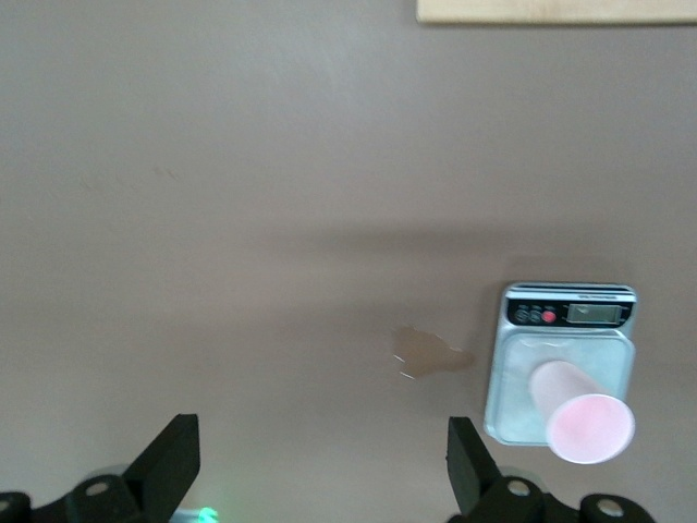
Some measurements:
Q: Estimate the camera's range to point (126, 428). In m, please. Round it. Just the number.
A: 0.55
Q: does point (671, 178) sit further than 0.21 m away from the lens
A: Yep
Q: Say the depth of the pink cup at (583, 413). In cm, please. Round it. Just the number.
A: 39
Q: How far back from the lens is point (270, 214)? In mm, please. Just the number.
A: 458
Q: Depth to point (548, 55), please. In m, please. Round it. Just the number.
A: 0.40
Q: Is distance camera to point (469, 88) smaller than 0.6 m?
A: Yep
